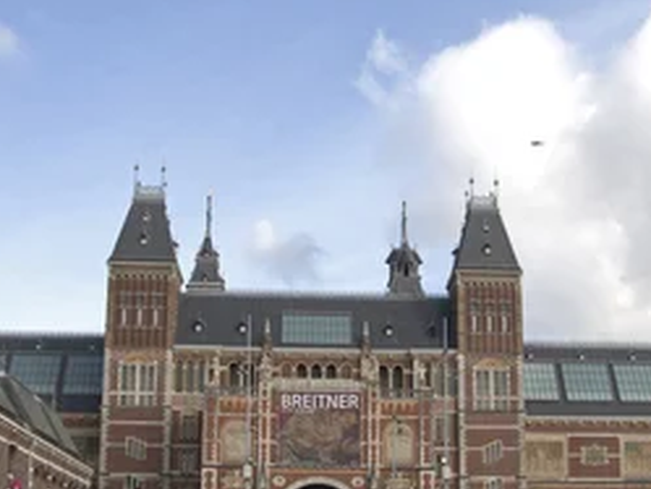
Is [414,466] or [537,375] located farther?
[537,375]

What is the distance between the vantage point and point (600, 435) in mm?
73416

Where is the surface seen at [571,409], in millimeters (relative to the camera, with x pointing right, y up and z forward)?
(14739, -9872, 74312)

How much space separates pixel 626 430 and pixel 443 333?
511 inches

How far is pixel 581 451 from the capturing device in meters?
73.1

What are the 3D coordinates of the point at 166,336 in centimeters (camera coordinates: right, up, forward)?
(-882, -512, 7042)

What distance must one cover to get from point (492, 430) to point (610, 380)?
12.1 meters

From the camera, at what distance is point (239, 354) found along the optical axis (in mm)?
70583

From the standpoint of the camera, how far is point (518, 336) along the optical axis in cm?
6963

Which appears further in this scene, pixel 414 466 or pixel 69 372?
pixel 69 372

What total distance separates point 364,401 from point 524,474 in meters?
11.1

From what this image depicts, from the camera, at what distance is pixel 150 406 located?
6945cm

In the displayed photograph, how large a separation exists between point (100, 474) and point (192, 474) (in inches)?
193

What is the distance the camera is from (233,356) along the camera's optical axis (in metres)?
70.6

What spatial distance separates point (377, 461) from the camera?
211 feet

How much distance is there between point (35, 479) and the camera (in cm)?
5272

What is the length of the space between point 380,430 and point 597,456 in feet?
51.5

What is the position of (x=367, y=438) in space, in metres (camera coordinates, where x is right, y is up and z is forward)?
(2.16, -10.00, 64.52)

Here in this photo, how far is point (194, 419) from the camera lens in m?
69.6

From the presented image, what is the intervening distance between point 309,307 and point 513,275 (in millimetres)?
12166
